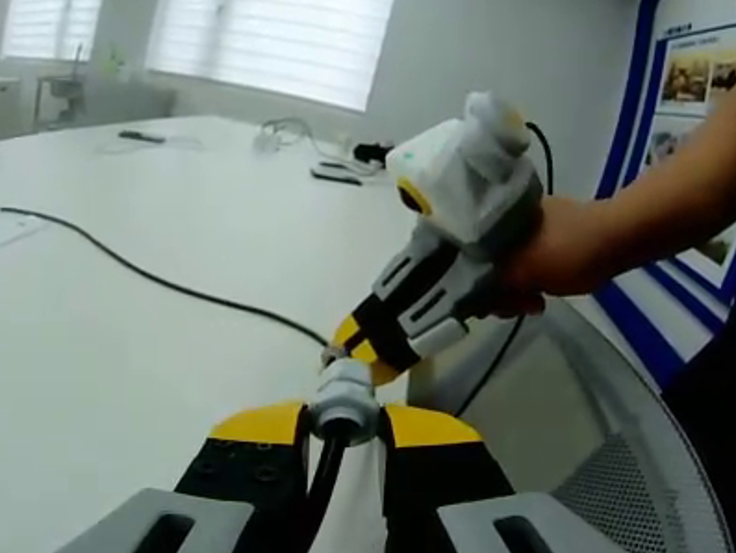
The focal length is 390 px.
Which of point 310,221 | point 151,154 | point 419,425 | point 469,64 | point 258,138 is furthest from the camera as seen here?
point 469,64

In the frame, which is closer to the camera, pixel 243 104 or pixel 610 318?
pixel 610 318

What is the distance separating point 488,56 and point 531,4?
45.3 cm

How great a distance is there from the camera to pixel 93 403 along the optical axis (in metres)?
0.260

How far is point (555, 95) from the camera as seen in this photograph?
6.339 feet

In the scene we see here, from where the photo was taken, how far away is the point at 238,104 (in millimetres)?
2351

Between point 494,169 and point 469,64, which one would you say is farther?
point 469,64

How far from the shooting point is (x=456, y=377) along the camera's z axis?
0.401 metres

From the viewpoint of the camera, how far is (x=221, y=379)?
34.8 cm

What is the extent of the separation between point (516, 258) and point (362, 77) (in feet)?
7.475

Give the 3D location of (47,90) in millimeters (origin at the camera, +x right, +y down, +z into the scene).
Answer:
(-2737, -1507, 2223)

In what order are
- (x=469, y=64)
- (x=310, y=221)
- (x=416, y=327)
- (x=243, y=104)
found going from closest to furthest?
(x=416, y=327), (x=310, y=221), (x=469, y=64), (x=243, y=104)

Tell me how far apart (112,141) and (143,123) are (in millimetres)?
455

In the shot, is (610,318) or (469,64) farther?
(469,64)

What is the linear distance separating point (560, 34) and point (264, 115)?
196.4 centimetres

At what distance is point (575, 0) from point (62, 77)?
3900mm

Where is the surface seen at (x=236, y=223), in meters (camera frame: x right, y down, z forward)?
(-0.243, -0.095, 0.693)

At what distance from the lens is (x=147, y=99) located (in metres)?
2.430

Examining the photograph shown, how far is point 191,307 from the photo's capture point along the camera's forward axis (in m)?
0.432

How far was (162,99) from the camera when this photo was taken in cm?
242.2

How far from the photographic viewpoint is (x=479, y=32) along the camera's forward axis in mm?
1893

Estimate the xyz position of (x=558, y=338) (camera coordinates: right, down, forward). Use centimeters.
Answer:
(17.0, 5.9, 31.8)

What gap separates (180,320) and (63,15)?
4.045 meters
